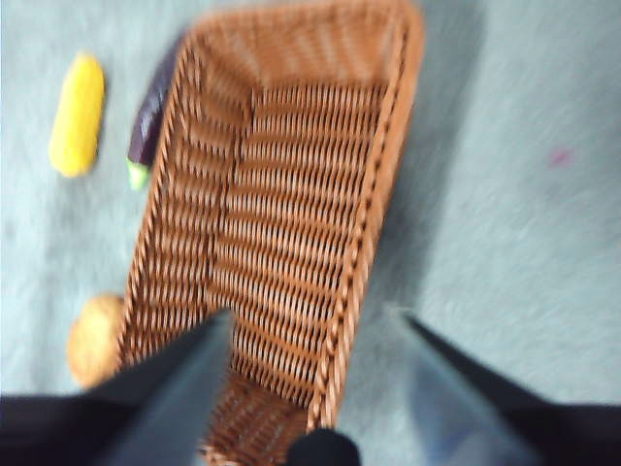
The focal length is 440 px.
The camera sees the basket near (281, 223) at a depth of 31 cm.
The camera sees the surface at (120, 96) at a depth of 47 cm.
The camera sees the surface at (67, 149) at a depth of 45 cm.
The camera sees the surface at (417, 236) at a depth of 28 cm.
